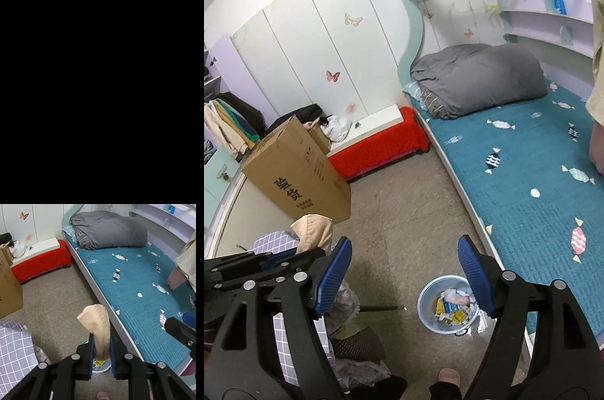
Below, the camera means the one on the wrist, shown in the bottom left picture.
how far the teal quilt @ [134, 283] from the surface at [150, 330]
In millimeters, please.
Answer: The distance is about 399 millimeters.
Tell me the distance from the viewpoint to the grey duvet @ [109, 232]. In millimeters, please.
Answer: The grey duvet @ [109, 232] sits about 915 millimeters away.
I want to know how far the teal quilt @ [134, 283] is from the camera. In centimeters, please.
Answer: The depth is 82.4 centimeters.
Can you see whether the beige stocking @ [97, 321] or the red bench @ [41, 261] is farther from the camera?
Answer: The red bench is further away.
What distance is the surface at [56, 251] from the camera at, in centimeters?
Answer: Roughly 114.5 centimeters from the viewpoint.
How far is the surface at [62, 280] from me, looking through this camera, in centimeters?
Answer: Roughly 132.7 centimeters from the viewpoint.
